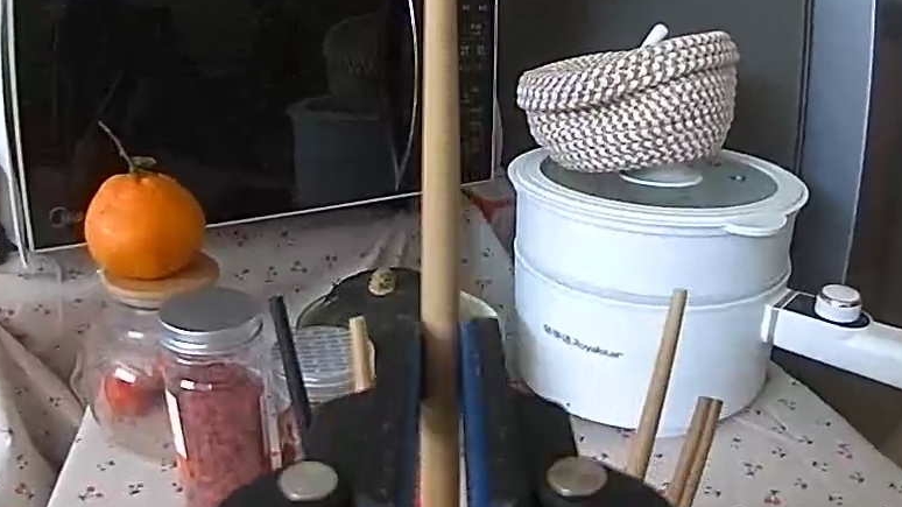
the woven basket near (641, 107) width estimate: 81 millimetres.
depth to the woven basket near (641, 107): 475 millimetres.
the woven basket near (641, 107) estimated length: 155 millimetres.
